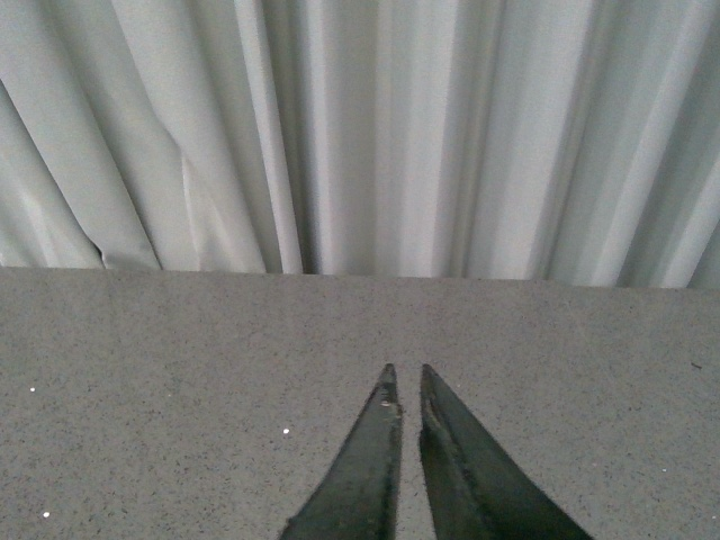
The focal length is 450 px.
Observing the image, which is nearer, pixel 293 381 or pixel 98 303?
pixel 293 381

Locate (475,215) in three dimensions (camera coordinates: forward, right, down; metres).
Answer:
(0.640, 0.164, -0.086)

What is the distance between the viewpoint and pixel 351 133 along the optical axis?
560 mm

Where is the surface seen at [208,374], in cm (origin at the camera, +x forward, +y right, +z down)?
(47.5, -16.1, 10.5)

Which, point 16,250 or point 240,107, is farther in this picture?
point 16,250

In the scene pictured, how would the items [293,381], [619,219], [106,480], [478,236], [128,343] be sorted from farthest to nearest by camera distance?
[478,236]
[619,219]
[128,343]
[293,381]
[106,480]

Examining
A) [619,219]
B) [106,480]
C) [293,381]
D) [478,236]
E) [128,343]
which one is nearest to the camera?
[106,480]

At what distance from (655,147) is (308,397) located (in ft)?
1.604

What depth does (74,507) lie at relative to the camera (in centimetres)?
35.1

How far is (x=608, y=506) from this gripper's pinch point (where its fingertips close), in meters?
0.352

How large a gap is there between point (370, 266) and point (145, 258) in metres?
0.334

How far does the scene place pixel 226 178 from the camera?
562 mm

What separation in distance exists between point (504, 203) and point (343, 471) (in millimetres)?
585

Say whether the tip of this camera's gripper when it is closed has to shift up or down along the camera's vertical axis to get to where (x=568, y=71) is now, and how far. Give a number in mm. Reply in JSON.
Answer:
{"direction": "up", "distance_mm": 244}

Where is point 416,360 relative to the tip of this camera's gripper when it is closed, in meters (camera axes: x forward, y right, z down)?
(0.392, 0.054, 0.071)

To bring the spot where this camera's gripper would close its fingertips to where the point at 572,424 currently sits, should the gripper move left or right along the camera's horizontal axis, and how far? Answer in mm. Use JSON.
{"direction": "right", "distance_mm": 191}

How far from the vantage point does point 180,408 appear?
0.435 meters

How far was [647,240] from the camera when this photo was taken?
63.0 centimetres

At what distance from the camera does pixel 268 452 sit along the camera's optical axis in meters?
0.393

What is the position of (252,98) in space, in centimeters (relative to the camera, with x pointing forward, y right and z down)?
(50.7, -12.3, -20.1)

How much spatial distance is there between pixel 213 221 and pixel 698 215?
0.633 m

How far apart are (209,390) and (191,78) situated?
1.104 ft

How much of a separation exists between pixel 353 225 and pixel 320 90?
0.626 feet

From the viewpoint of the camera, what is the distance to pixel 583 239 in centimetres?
63.3

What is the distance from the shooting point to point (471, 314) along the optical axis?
0.563 meters

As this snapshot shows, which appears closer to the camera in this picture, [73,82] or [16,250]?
[73,82]

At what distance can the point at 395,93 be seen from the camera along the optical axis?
1.794 ft
